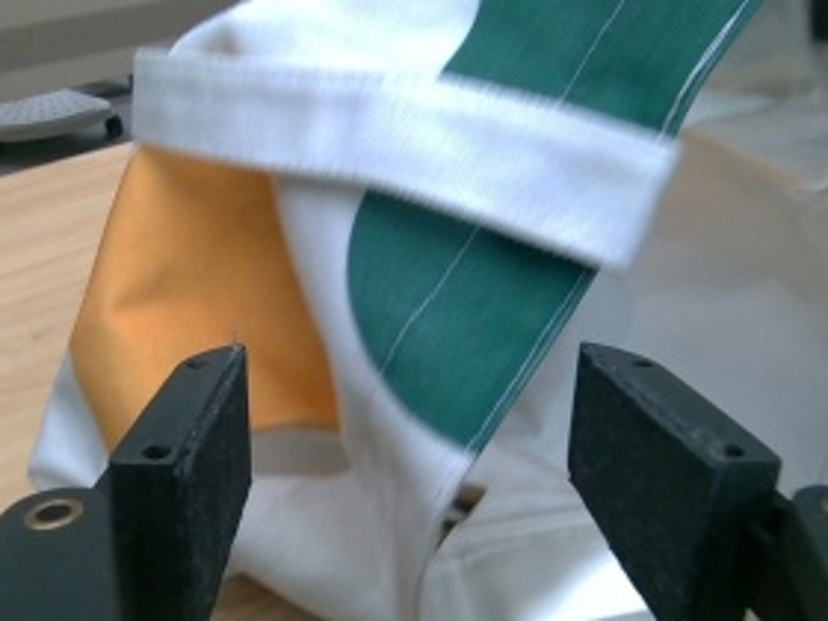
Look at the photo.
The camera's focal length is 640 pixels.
**Planning a pinch grasp: is the white strap @ 521,164 narrower than the 9 mm finger gap?
[a] Yes
[b] No**
b

**How far is the white strap @ 521,164 from where the picture was taken?
[a] 177 mm
[b] 401 mm
[c] 266 mm
[d] 118 mm**
d

